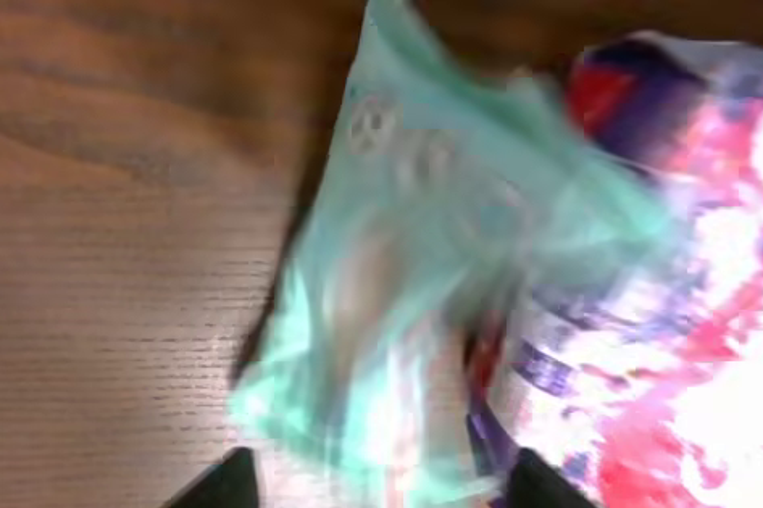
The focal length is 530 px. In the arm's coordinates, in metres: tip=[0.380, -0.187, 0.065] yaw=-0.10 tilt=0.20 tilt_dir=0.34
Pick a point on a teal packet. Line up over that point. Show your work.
Teal packet: pixel (471, 199)
Spot straight below the gripper: (334, 314)
Error right in the picture ~ 0.022 m
Error up in the picture ~ 0.046 m
Picture right, in the arm's axes = (cos(yaw), sin(yaw)) = (cos(-0.10), sin(-0.10)) = (0.995, -0.100)
Picture up, in the arm's axes = (-sin(yaw), cos(yaw)) = (0.100, 0.995)
Move = error right * picture right + error up * picture up = 0.022 * (0.995, -0.100) + 0.046 * (0.100, 0.995) = (0.026, 0.044) m
Target = tip + move = (0.380, -0.187) + (0.026, 0.044) = (0.406, -0.143) m
Length of the move = sqrt(0.026**2 + 0.044**2) = 0.051 m
Lined up already (within 0.02 m)? 0.051 >= 0.02, so no
